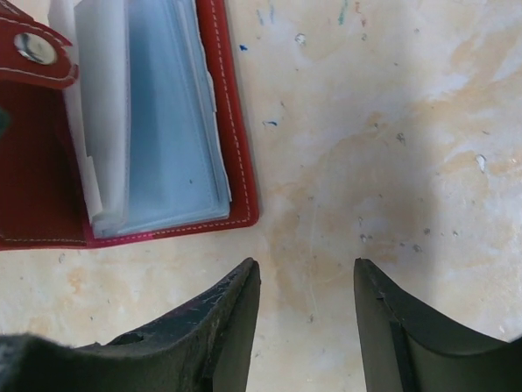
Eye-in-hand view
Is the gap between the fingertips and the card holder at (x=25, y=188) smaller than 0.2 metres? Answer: Yep.
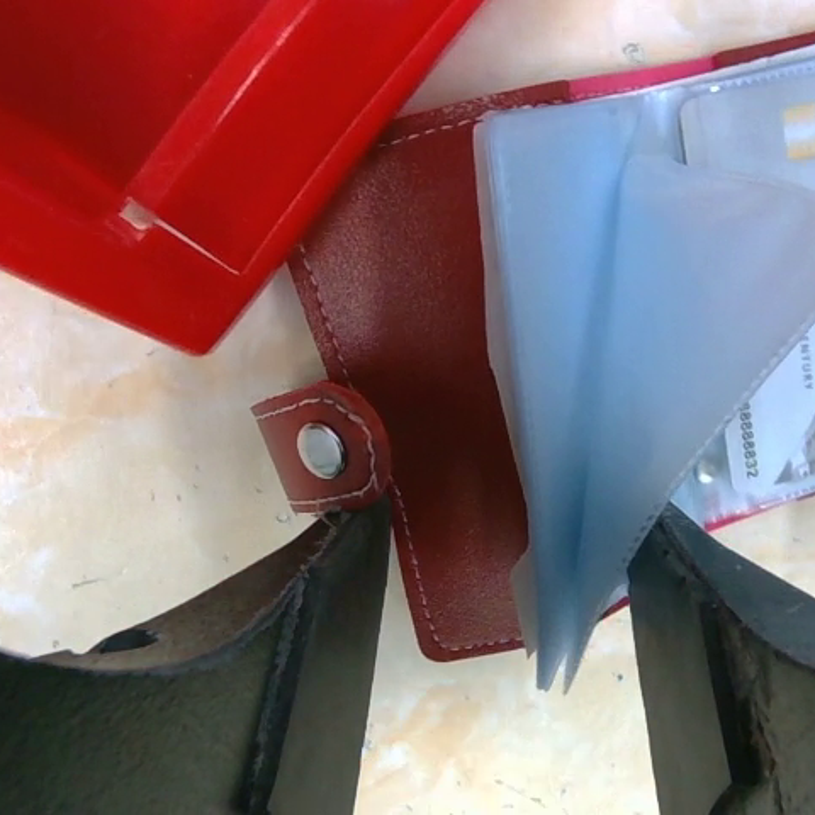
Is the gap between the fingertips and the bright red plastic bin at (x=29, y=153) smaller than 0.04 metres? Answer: Nope.
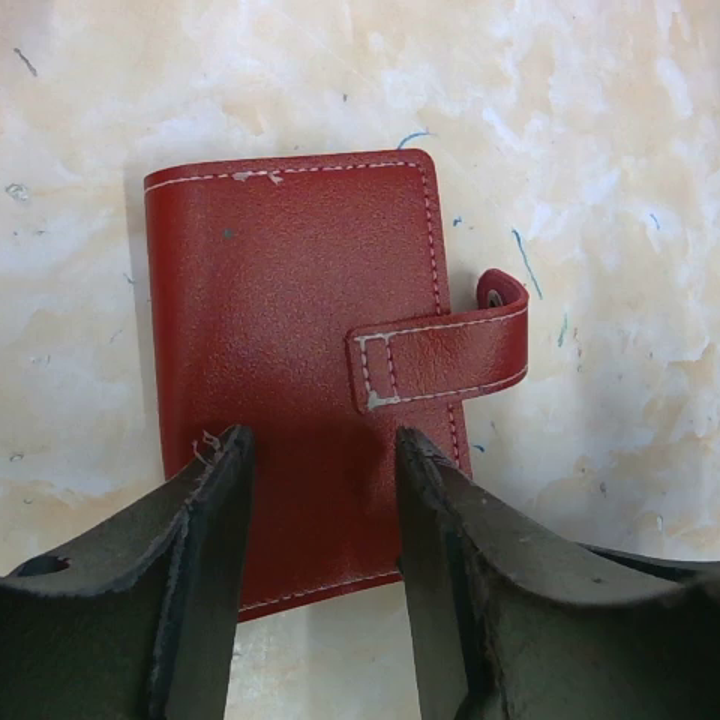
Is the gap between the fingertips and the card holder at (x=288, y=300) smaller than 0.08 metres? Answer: Yep.
